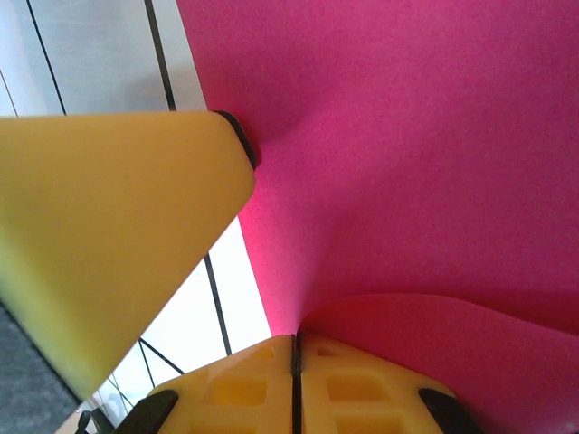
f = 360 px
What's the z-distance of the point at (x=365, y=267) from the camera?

7.2 cm.

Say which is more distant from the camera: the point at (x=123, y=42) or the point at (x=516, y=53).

The point at (x=123, y=42).

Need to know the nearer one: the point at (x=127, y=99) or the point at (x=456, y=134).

The point at (x=456, y=134).

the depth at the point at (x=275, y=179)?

8.3 cm.

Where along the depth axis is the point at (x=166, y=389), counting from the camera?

6.5 cm.

